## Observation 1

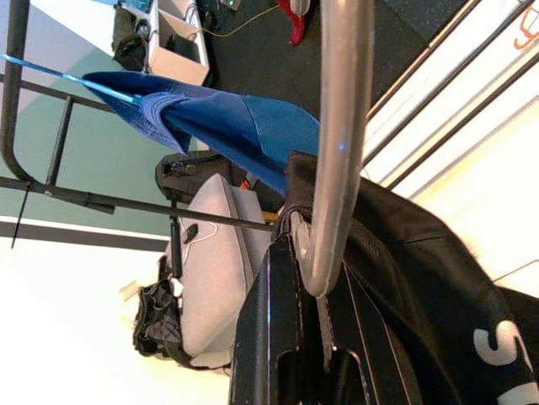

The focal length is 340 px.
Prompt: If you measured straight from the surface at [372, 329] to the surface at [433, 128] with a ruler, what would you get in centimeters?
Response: 94 cm

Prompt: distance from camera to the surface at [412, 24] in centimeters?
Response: 100 cm

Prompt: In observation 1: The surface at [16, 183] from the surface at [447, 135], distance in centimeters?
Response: 89 cm

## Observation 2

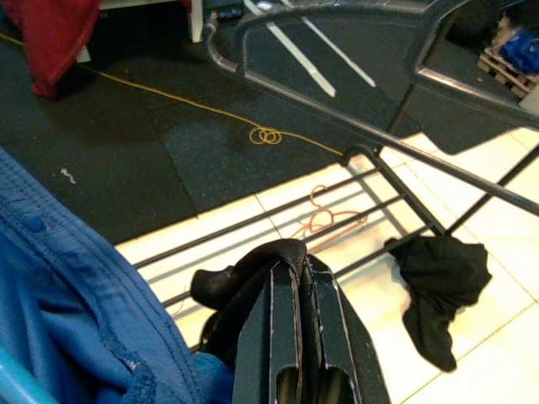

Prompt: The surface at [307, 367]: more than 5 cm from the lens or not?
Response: Yes

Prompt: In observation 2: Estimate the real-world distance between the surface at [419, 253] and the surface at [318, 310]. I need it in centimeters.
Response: 85 cm

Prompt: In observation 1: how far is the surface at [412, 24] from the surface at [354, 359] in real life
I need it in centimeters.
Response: 115 cm

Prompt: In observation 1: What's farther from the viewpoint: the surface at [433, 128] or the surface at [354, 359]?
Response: The surface at [433, 128]

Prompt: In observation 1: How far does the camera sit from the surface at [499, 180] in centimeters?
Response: 75 cm

